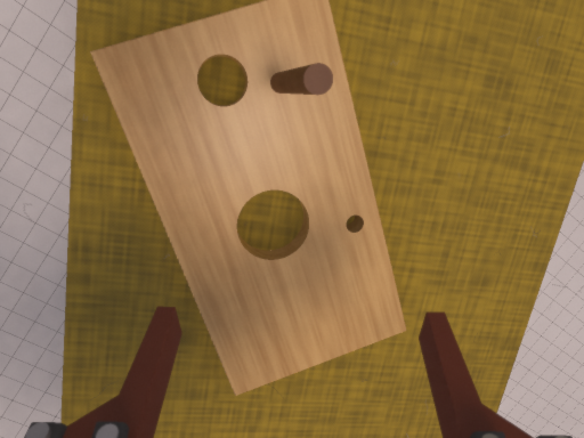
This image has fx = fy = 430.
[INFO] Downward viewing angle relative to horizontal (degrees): 70
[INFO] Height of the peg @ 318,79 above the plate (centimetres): 7
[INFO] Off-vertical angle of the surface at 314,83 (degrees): 89
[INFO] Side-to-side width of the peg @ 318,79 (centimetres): 1
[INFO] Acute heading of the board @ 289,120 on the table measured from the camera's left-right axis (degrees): 73
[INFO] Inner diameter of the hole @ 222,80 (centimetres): 2
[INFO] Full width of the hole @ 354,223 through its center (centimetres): 1
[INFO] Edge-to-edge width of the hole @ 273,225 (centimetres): 4
